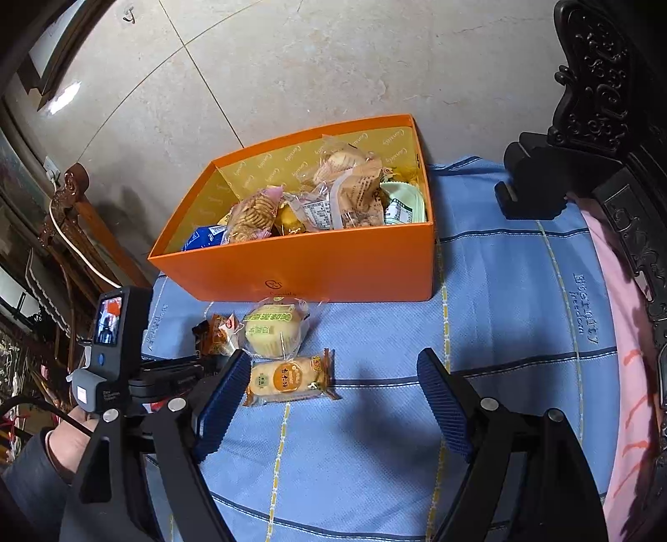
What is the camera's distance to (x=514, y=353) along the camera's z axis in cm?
19.6

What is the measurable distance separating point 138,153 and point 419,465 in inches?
25.78

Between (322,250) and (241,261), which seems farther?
(241,261)

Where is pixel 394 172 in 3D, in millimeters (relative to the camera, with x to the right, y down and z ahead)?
(88, -159, 338)

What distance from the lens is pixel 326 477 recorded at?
0.192 meters

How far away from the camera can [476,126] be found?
0.848 feet

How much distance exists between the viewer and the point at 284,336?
9.31 inches

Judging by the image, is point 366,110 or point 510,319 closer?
point 510,319

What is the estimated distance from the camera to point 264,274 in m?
0.250

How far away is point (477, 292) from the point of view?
0.240 m

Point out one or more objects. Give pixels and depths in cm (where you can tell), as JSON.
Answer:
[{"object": "dark carved chair", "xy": [600, 104]}, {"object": "pink cloth", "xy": [625, 333]}, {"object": "pale cake", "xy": [272, 331], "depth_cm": 23.6}, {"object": "rice-cracker packet", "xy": [290, 378], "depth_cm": 23.4}, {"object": "orange box", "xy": [312, 266], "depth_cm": 22.7}]

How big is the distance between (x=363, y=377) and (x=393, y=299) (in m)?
0.084

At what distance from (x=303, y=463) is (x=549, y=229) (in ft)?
1.319

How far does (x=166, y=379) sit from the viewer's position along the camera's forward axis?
171 millimetres

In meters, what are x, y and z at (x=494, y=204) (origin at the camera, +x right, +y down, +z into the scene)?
(0.221, -0.109, 0.289)

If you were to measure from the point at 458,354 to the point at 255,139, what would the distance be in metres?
0.394

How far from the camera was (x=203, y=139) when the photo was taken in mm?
338
